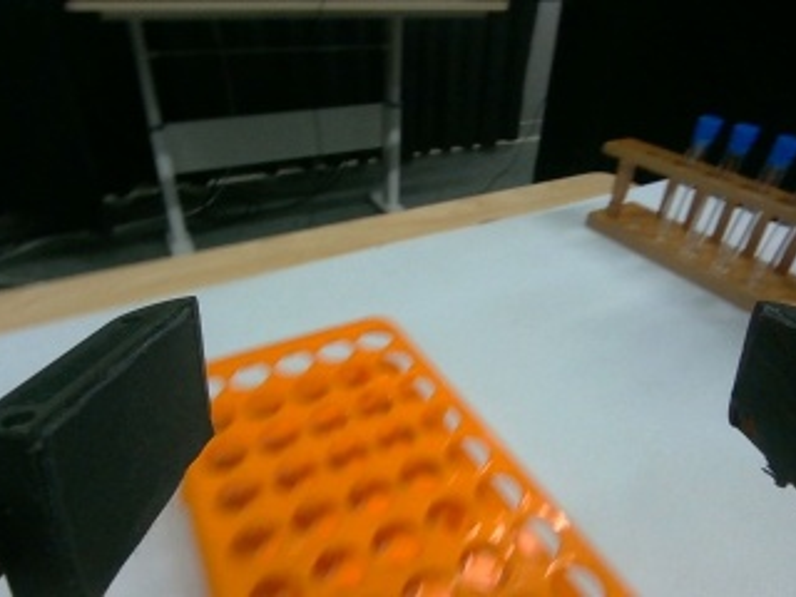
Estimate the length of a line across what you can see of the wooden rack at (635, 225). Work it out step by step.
Real size ≈ 8.9 cm
Edge pixels: (729, 297), (767, 186)
Size in the image = √((767 - 729)² + (297 - 186)²) = 117 px
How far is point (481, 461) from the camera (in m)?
0.237
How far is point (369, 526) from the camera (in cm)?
19.9
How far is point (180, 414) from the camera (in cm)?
8.0
